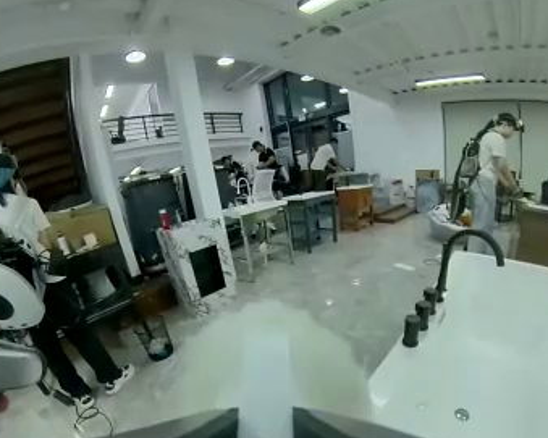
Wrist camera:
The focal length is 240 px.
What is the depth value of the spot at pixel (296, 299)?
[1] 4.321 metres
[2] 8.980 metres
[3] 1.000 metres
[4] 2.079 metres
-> [4]
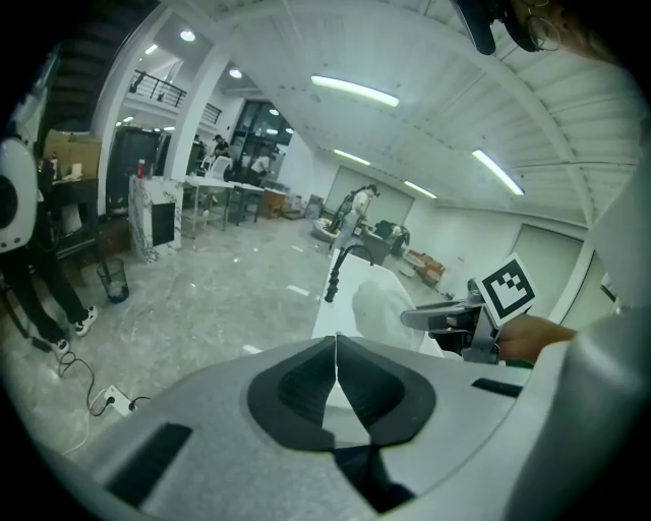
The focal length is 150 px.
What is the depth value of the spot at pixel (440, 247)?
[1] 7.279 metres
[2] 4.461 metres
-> [2]
